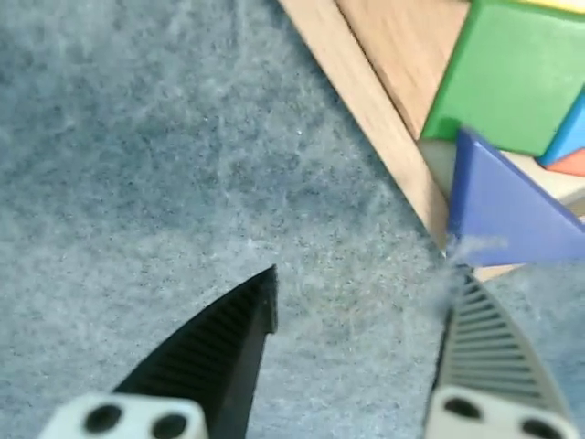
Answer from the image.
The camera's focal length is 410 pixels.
between pixel [544, 399] and pixel [356, 269] which is further from camera
pixel [356, 269]
What's farther from the viewpoint: pixel [368, 203] or pixel [499, 21]?
pixel [368, 203]
What distance separates pixel [52, 336] from the camera?
7.1in
Q: distance between pixel [356, 269] and pixel [175, 247]?
2.6in
Which one is more distant from the lens: pixel [114, 426] or pixel [175, 247]?
pixel [175, 247]
how far pixel [368, 203] from pixel [52, 336]
5.8in
